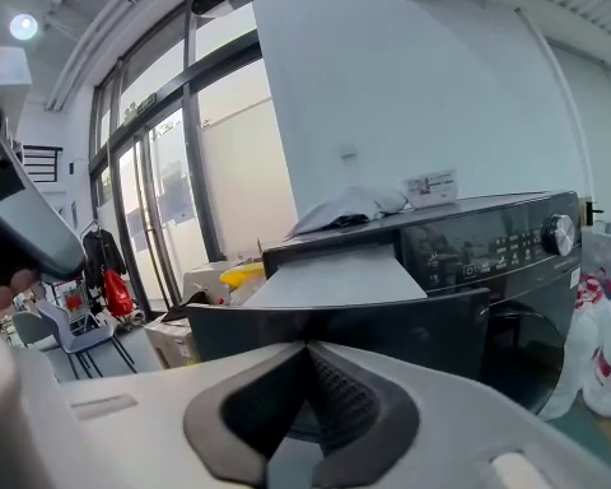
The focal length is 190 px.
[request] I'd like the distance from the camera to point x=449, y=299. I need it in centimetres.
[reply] 9.6 cm
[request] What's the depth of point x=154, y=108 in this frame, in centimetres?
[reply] 153.2 cm
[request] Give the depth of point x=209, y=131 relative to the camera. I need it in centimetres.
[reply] 152.2 cm
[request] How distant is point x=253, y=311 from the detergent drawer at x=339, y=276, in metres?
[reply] 0.108 m
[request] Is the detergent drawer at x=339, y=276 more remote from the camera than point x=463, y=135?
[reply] nope
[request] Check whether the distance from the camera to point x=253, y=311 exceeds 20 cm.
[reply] nope
